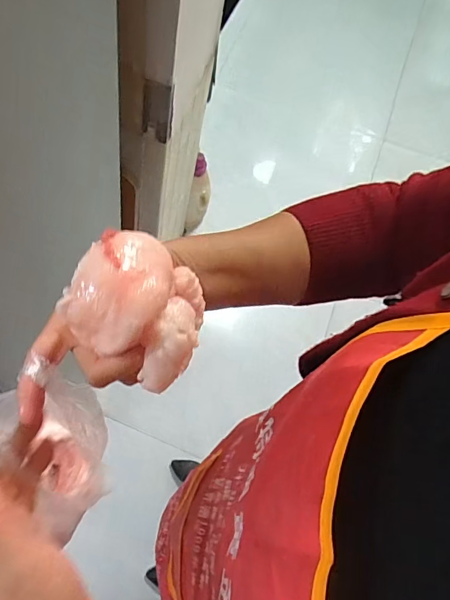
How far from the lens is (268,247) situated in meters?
0.35

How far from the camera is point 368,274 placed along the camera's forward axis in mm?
386

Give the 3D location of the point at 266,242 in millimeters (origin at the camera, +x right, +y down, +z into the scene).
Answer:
(26, -41, 348)

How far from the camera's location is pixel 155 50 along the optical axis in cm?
86.7

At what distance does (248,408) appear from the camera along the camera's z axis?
1.37 metres

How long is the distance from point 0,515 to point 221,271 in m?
0.22

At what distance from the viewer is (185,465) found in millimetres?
1356

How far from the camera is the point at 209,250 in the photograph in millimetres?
332

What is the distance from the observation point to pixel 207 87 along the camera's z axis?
1.22 m

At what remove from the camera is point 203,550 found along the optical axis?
0.37 metres

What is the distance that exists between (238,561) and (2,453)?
15.6 centimetres

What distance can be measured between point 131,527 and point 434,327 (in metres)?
1.39

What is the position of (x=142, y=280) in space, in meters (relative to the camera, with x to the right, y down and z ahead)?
(-0.047, -0.009, 0.228)

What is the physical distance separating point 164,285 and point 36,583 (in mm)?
158

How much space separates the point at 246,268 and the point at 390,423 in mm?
176

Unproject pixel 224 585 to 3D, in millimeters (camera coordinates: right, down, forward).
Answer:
(-2, 187, 268)

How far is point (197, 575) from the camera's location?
36.6 centimetres

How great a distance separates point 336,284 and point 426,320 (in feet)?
0.55
